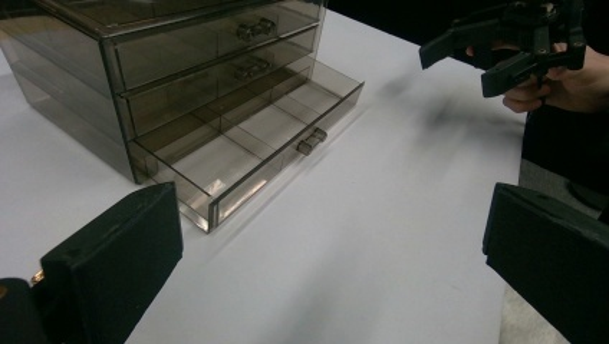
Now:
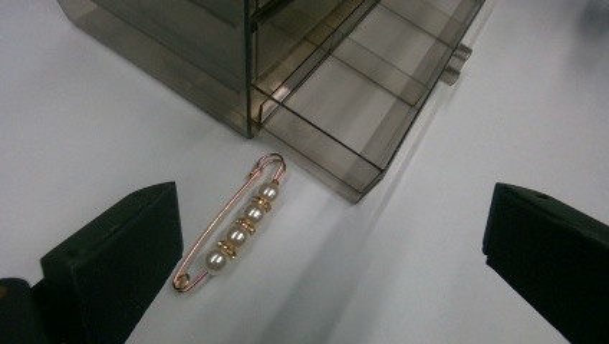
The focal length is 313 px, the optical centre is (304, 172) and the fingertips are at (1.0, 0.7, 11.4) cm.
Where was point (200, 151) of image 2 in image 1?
[97, 192]
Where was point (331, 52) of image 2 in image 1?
[222, 132]
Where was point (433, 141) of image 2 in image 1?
[289, 194]
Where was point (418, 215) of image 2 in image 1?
[261, 245]
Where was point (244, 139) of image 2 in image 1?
[134, 185]
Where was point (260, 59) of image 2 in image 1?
[139, 123]
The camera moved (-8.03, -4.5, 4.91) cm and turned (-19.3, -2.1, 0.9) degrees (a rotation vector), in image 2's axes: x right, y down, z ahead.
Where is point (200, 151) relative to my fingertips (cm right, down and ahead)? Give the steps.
Match in image 1: (97, 192)
Lens distortion: small
Without the rotation = (97, 192) rotated by (19.3, 2.1, -0.9) degrees = (106, 88)
Shift in x = 106 - 200 = -94 px
Pixels from centre = 106 - 304 = -198 px
Depth = (focal length · move right - pixels from centre · move ahead) / shift = (313 · (-8.03) - (-198) · 4.91) / (-94) = (-2513.39 - (-972.18)) / (-94) = -1541.21 / (-94) = 16.4 cm
Right of the camera = (x - centre x) · depth / focal length = (200 - 304) · 16.4 / 313 = -5.4 cm
Down from the camera = (y - centre y) · depth / focal length = (151 - 172) · 16.4 / 313 = -1.1 cm
Offset = (right, down, depth) - fingertips = (-5.4, -1.1, 16.4) - (1.0, 0.7, 11.4) = (-6.4, -1.8, 5.0) cm
Between the fingers? no
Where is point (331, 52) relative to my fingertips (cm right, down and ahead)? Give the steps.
Match in image 1: (222, 132)
Lens distortion: small
Without the rotation = (222, 132) rotated by (19.3, 2.1, -0.9) degrees = (225, 18)
Shift in x = 225 - 331 = -106 px
Pixels from centre = 225 - 304 = -79 px
Depth = (focal length · move right - pixels from centre · move ahead) / shift = (313 · (-8.03) - (-79) · 4.91) / (-106) = (-2513.39 - (-387.89)) / (-106) = -2125.5 / (-106) = 20.1 cm
Right of the camera = (x - centre x) · depth / focal length = (331 - 304) · 20.1 / 313 = 1.7 cm
Down from the camera = (y - centre y) · depth / focal length = (52 - 172) · 20.1 / 313 = -7.7 cm
Offset = (right, down, depth) - fingertips = (1.7, -7.7, 20.1) - (1.0, 0.7, 11.4) = (0.7, -8.4, 8.7) cm
Between the fingers? no
